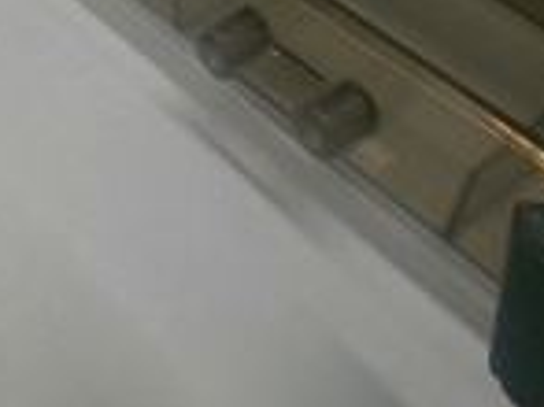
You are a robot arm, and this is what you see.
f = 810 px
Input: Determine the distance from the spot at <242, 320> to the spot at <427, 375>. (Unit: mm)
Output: Roughly 30 mm
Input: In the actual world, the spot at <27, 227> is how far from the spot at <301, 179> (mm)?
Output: Roughly 51 mm
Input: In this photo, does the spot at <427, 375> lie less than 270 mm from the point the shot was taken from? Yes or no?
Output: Yes
